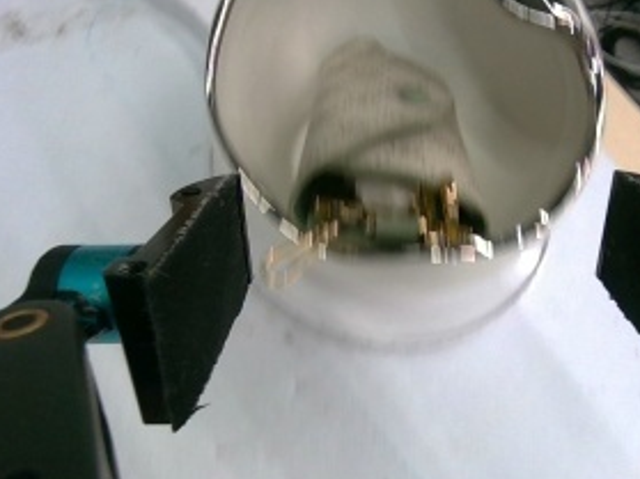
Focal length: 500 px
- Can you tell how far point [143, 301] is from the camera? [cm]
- 7.4 centimetres
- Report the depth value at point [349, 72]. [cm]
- 17.4 centimetres
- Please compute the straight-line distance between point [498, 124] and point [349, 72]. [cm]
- 5.5 centimetres
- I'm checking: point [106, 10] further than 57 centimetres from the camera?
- no
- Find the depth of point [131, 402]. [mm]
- 188 millimetres
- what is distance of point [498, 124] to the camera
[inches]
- 6.2 inches
